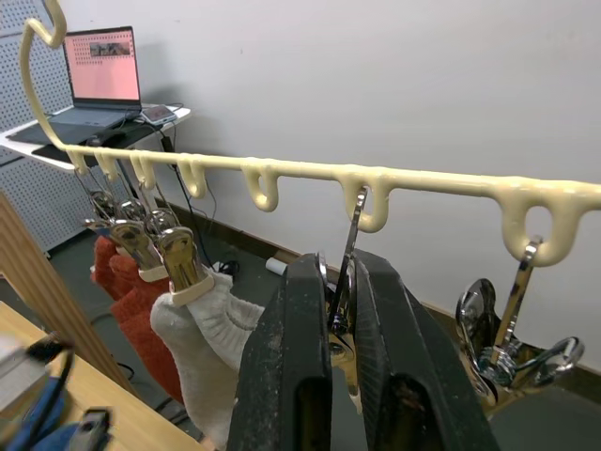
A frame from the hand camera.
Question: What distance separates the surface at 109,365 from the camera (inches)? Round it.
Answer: 23 inches

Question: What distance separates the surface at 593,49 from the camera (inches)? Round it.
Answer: 22 inches

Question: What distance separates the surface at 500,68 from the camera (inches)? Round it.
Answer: 25 inches

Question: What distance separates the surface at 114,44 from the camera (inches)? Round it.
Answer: 43 inches

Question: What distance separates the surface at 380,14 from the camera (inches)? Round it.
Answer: 28 inches

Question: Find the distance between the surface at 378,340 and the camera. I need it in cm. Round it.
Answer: 7 centimetres

